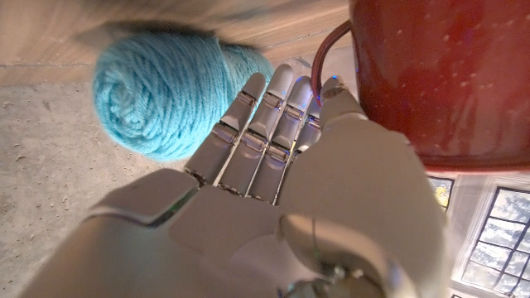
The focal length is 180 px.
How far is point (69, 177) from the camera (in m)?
0.37
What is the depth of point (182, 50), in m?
0.14
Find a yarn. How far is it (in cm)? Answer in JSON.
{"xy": [161, 99], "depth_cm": 12.9}
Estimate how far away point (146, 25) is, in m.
0.13
